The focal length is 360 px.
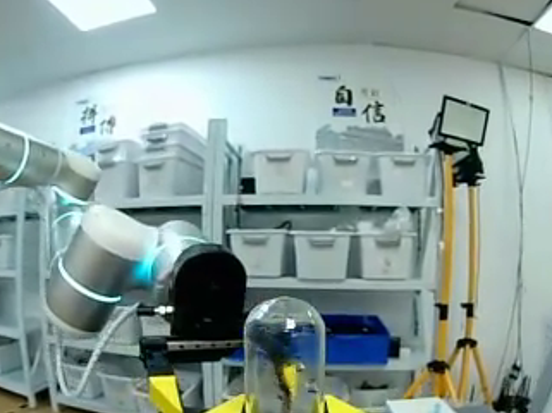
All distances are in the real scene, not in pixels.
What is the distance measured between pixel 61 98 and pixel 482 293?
3.717 m

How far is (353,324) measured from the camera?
205.9 cm

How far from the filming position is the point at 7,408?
1.691 metres

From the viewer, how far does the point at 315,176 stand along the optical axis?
74.85 inches

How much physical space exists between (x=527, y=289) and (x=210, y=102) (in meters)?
2.646

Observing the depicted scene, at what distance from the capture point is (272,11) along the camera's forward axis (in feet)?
7.111

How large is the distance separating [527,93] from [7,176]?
10.353 ft

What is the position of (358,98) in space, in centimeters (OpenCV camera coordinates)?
(56.3, -76.5, 242.6)

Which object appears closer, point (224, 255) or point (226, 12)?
point (224, 255)

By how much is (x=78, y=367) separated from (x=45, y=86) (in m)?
2.536

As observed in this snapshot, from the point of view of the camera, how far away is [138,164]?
199.4cm

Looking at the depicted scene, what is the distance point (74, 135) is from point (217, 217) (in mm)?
1734

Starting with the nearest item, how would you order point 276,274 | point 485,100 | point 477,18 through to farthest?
point 276,274, point 477,18, point 485,100

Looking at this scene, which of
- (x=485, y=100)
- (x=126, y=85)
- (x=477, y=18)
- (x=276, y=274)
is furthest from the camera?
(x=126, y=85)

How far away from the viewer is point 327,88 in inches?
96.93

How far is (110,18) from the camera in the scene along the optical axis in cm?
203.2

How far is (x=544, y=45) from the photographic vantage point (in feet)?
6.435

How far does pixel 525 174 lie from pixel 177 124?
7.822 ft

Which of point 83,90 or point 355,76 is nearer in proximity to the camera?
point 355,76

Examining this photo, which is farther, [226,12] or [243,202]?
[226,12]

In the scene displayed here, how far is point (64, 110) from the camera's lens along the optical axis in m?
2.726

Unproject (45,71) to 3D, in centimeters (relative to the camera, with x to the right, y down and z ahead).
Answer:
(-202.6, -129.2, 261.1)

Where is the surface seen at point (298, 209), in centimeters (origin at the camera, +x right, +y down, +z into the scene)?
(13.8, 1.4, 225.7)
